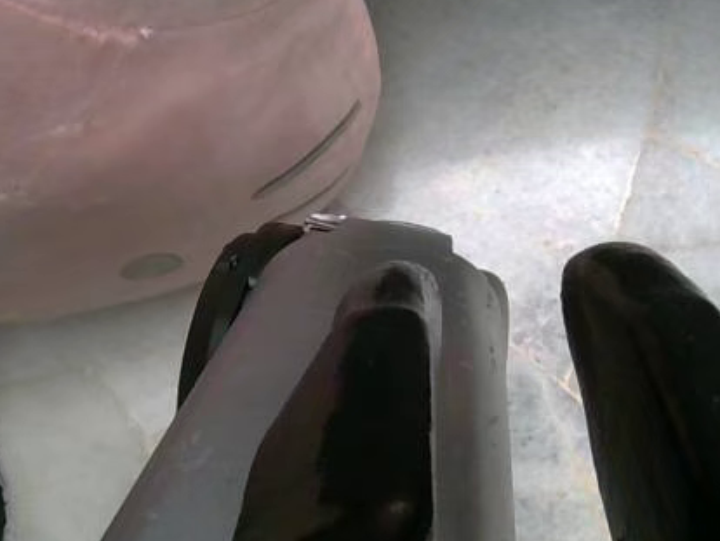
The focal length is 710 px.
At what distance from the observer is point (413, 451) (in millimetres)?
61

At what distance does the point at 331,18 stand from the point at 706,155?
31.2 centimetres

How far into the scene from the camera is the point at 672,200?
1.574ft

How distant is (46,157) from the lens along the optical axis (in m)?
0.270

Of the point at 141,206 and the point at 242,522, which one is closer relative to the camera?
the point at 242,522

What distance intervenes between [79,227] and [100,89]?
0.084 metres

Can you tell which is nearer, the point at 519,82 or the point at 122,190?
the point at 122,190

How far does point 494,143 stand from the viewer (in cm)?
49.1

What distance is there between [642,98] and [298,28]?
0.982ft

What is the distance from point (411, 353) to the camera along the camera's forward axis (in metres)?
0.074

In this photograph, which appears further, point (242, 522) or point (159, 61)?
point (159, 61)

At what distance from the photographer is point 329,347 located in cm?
7.5

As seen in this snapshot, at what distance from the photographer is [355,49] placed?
0.337m

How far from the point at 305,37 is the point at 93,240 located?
0.138 metres

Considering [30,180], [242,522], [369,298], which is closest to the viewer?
[242,522]

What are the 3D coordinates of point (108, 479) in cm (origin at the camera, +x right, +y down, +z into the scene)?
(-17.4, 14.5, 49.6)

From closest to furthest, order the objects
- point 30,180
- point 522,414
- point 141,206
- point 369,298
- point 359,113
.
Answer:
point 369,298 < point 30,180 < point 141,206 < point 359,113 < point 522,414

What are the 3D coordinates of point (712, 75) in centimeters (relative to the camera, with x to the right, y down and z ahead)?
(25.1, -13.9, 48.4)

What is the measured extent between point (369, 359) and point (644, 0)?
509mm

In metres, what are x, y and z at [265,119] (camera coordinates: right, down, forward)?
(-0.041, -0.068, 0.312)

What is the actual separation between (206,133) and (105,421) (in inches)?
11.16

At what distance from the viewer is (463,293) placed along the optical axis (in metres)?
0.189

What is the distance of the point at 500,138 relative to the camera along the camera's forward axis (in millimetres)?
491
